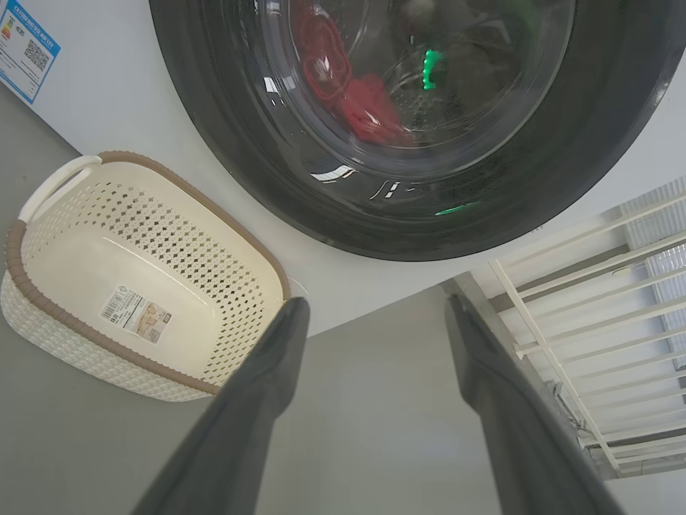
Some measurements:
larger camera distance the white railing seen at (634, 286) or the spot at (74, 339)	the white railing seen at (634, 286)
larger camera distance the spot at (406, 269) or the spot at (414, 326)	the spot at (414, 326)
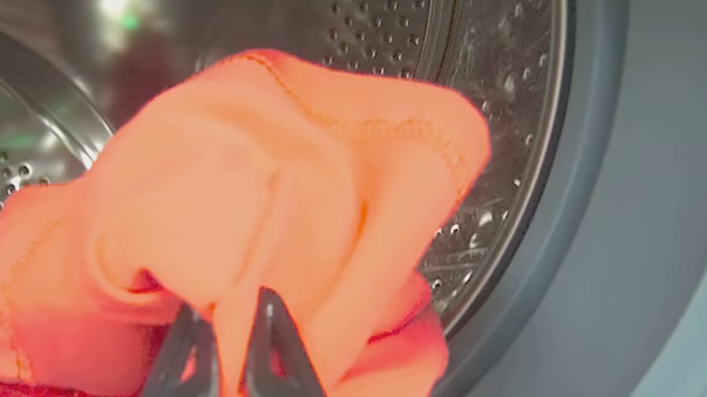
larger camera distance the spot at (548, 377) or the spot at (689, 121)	the spot at (548, 377)
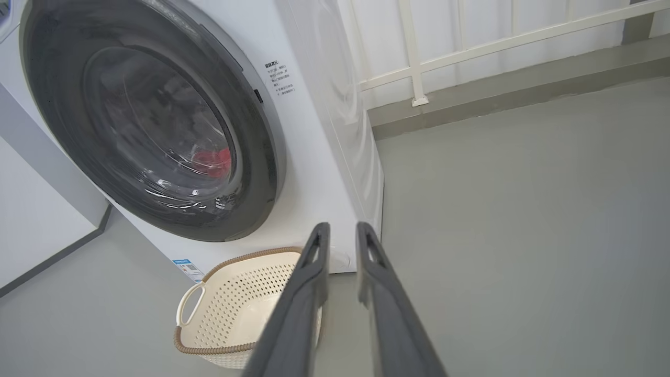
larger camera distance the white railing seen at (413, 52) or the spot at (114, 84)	the white railing seen at (413, 52)
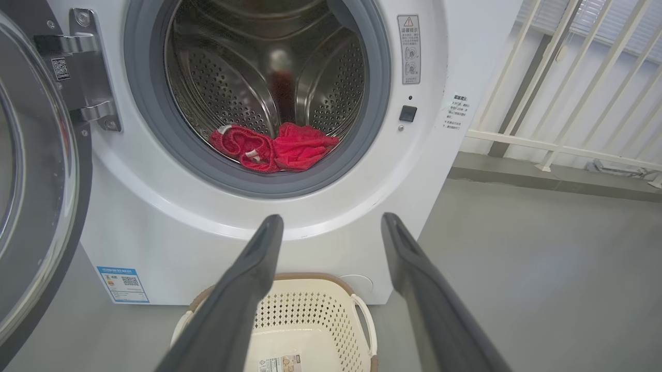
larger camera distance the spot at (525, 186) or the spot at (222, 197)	the spot at (525, 186)
